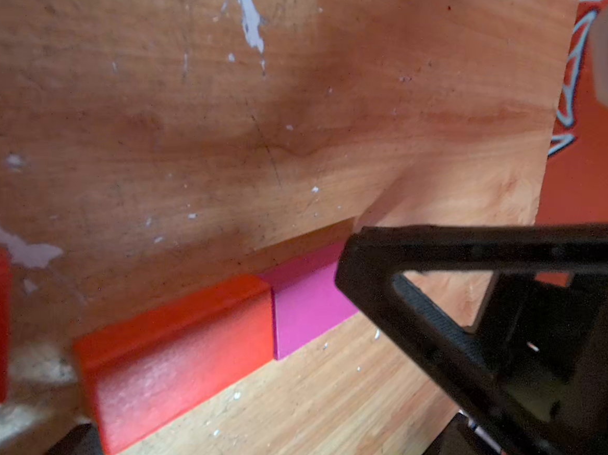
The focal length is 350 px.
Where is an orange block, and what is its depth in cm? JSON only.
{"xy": [166, 359], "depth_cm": 9.7}
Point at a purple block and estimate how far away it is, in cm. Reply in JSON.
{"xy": [315, 307], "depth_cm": 13.4}
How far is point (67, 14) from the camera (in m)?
0.08
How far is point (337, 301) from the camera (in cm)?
14.2
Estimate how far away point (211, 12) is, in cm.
9.9
